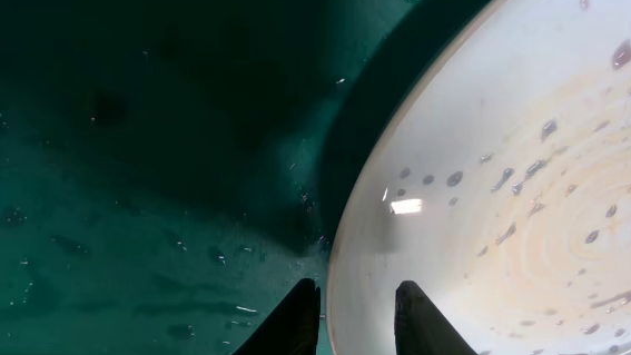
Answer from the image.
TCP aim correction toward the white plate @ [560, 99]:
5.2 cm right / 4.8 cm up
the white plate @ [560, 99] along-axis distance ahead of gripper:
1.9 cm
